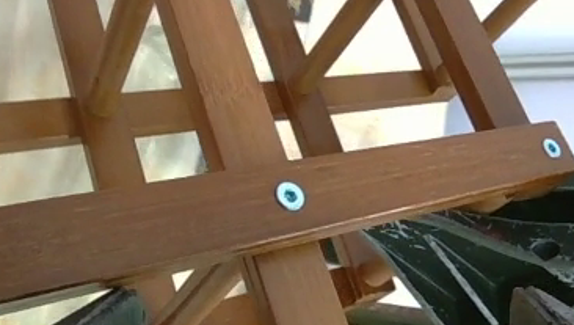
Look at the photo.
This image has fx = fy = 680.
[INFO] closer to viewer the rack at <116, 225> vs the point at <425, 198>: The rack at <116, 225>
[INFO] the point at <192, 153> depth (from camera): 473 millimetres
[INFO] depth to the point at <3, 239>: 133 millimetres
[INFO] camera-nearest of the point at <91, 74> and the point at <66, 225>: The point at <66, 225>
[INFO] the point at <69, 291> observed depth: 137 millimetres
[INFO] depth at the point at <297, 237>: 163 millimetres
